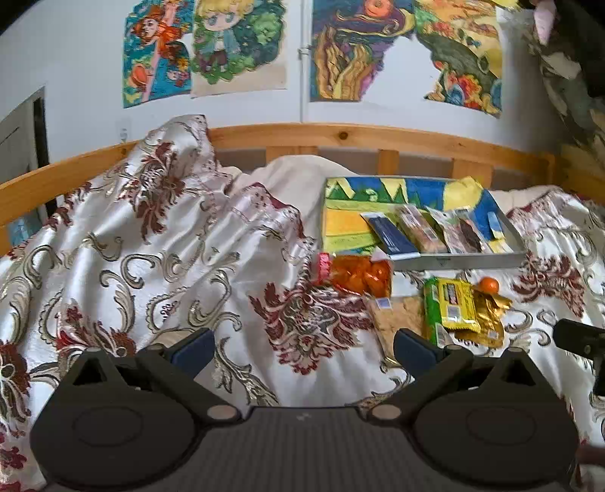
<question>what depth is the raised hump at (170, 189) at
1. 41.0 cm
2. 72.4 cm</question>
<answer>1</answer>
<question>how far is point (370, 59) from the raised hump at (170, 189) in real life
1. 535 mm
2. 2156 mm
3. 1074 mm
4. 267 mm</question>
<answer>1</answer>
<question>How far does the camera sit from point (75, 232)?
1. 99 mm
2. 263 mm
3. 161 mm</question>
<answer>2</answer>
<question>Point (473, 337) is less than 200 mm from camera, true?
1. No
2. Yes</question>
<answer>1</answer>
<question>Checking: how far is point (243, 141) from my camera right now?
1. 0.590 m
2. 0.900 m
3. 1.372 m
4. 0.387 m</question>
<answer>1</answer>
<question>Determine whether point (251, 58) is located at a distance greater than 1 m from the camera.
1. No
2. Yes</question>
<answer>1</answer>
